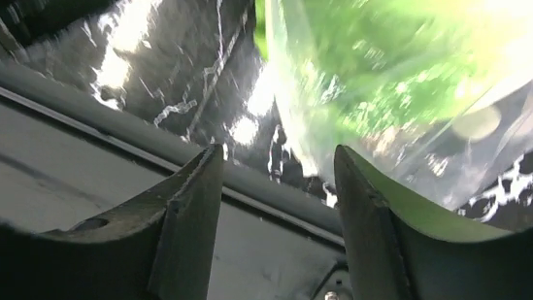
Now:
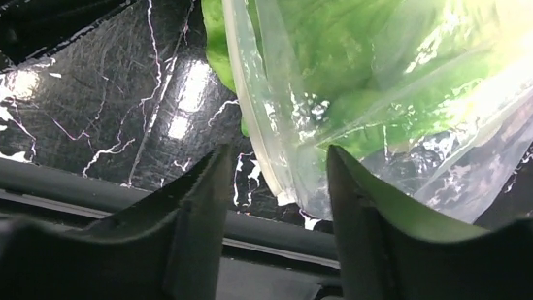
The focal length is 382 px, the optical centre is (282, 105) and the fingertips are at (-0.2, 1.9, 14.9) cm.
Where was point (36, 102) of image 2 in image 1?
[129, 62]
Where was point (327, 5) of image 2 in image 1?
[348, 6]
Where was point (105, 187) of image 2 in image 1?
[168, 140]
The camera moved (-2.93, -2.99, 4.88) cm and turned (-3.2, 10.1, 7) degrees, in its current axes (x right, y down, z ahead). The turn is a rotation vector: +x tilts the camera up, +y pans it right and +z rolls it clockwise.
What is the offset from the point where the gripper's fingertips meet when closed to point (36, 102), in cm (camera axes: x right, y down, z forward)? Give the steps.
Same point in image 1: (129, 62)
Lens distortion: small
Without the rotation = (129, 62) rotated by (3.2, -10.1, -7) degrees = (37, 60)
Shift in y = 60 - 102 = -42 px
Pixels from centre = 60 - 105 = -45 px
Depth = (focal length × move down - pixels from centre × move ahead) / shift = (382 × (-2.99) - (-45) × 4.88) / (-42) = (-1142.18 - (-219.6)) / (-42) = -922.58 / (-42) = 22.0 cm
Right of the camera ≈ -14.4 cm
Down from the camera ≈ -0.2 cm
From the fingertips = (right, down, depth) - fingertips = (-14.4, -0.2, 22.0) - (-0.2, 1.9, 14.9) = (-14.2, -2.1, 7.1) cm
Would the fingertips close on that exact spot? no
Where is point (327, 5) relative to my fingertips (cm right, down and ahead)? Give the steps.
Same point in image 1: (348, 6)
Lens distortion: small
Without the rotation = (348, 6) rotated by (3.2, -10.1, -7) degrees = (267, -19)
Shift in x = 267 - 327 = -60 px
Pixels from centre = 267 - 282 = -15 px
Depth = (focal length × move right - pixels from centre × move ahead) / shift = (382 × (-2.93) - (-15) × 4.88) / (-60) = (-1119.26 - (-73.2)) / (-60) = -1046.06 / (-60) = 17.4 cm
Right of the camera = (x - centre x) × depth / focal length = (327 - 282) × 17.4 / 382 = 2.0 cm
Down from the camera = (y - centre y) × depth / focal length = (5 - 105) × 17.4 / 382 = -4.6 cm
From the fingertips = (right, down, depth) - fingertips = (2.0, -4.6, 17.4) - (-0.2, 1.9, 14.9) = (2.2, -6.5, 2.5) cm
Would the fingertips close on that exact spot? no
